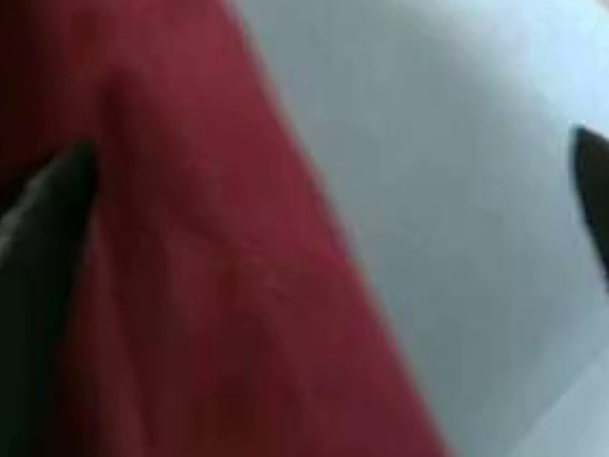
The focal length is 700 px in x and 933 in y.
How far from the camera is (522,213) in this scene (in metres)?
0.547

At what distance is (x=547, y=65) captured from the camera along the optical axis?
520mm

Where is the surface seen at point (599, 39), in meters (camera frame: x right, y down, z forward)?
(0.220, -0.106, 0.525)

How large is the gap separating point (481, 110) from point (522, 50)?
45 millimetres

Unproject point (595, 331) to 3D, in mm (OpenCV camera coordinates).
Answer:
(216, 57, 534)

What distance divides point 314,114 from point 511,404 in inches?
9.88

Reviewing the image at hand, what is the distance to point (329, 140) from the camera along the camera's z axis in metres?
0.622

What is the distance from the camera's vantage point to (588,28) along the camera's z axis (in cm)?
52.7

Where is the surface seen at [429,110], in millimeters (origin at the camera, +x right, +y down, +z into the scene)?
(101, -72, 569)

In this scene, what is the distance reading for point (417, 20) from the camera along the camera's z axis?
1.830 ft

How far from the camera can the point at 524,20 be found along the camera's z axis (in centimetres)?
52.8

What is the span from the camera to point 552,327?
0.556 metres

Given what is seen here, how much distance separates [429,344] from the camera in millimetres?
646

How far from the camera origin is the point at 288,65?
0.620 m
